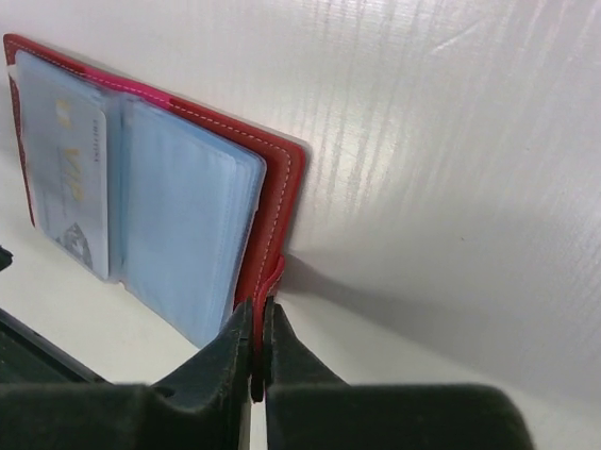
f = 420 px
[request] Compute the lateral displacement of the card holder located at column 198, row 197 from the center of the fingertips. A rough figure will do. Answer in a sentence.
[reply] Taken left-right from the claw, the card holder located at column 198, row 197 is located 24 millimetres left.
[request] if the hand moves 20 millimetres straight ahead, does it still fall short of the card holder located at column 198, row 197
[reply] Yes
